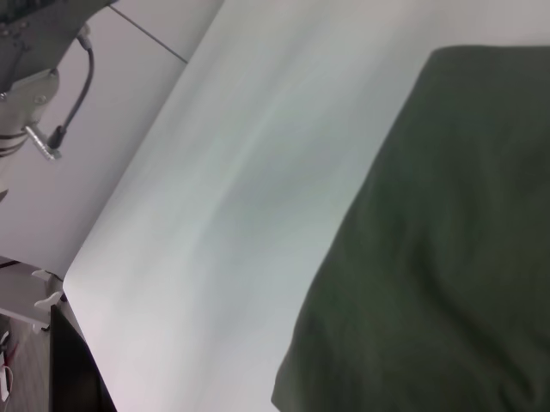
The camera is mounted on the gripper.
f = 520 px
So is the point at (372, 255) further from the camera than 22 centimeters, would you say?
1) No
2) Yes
2
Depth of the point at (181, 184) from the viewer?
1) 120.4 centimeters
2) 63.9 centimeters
2
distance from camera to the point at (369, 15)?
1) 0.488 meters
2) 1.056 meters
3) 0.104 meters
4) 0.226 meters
1
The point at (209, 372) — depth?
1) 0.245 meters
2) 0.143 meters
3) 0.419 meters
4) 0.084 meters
3
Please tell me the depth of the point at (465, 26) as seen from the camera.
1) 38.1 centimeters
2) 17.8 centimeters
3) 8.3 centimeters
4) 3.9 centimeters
1
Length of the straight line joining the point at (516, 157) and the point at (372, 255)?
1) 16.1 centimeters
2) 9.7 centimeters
2
